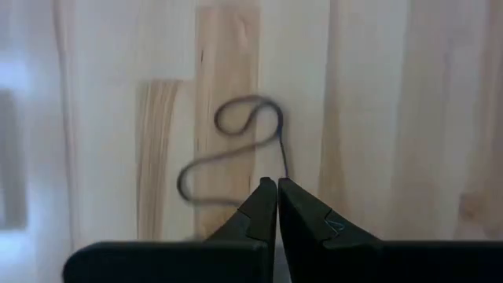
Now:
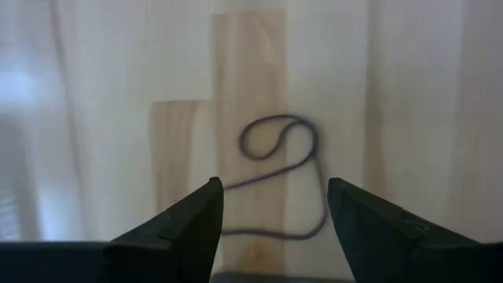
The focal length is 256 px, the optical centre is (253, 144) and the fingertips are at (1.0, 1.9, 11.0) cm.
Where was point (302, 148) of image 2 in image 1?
[269, 127]
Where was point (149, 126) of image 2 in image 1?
[135, 102]
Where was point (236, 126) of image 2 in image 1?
[213, 104]
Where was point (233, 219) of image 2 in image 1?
[205, 190]
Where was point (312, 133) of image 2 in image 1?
[278, 113]
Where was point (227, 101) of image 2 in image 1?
[206, 82]
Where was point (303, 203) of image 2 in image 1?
[268, 176]
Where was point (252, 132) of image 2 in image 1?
[227, 111]
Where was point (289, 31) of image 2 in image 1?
[262, 26]
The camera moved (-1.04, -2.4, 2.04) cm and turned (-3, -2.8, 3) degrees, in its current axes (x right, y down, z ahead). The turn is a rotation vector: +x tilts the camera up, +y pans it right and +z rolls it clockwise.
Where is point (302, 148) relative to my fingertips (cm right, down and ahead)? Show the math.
Match in image 1: (269, 127)
Lens distortion: small
With the camera's turn undone = (269, 127) rotated by (3, 2.8, -3) degrees = (280, 112)
Shift in y = 112 - 148 = -36 px
Pixels from centre = 112 - 144 = -32 px
Depth = (focal length · move down - pixels from centre · move ahead) / shift = (256 · (-2.4) - (-32) · 2.04) / (-36) = (-614.4 - (-65.28)) / (-36) = -549.12 / (-36) = 15.3 cm
Right of the camera = (x - centre x) · depth / focal length = (302 - 253) · 15.3 / 256 = 2.9 cm
Down from the camera = (y - centre y) · depth / focal length = (148 - 144) · 15.3 / 256 = 0.2 cm
From the fingertips = (right, down, depth) - fingertips = (2.9, 0.2, 15.3) - (1.0, 1.9, 11.0) = (1.9, -1.7, 4.3) cm
Between the fingers? no
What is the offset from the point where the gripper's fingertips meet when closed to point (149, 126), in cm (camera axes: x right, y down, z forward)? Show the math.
Match in image 1: (135, 102)
Lens distortion: small
With the camera's turn undone = (135, 102) rotated by (3, 2.8, -3) degrees = (146, 95)
Shift in y = 95 - 126 = -31 px
Pixels from centre = 95 - 144 = -49 px
Depth = (focal length · move down - pixels from centre · move ahead) / shift = (256 · (-2.4) - (-49) · 2.04) / (-31) = (-614.4 - (-99.96)) / (-31) = -514.44 / (-31) = 16.6 cm
Right of the camera = (x - centre x) · depth / focal length = (149 - 253) · 16.6 / 256 = -6.7 cm
Down from the camera = (y - centre y) · depth / focal length = (126 - 144) · 16.6 / 256 = -1.2 cm
From the fingertips = (right, down, depth) - fingertips = (-6.7, -1.2, 16.6) - (1.0, 1.9, 11.0) = (-7.7, -3.1, 5.6) cm
Between the fingers? no
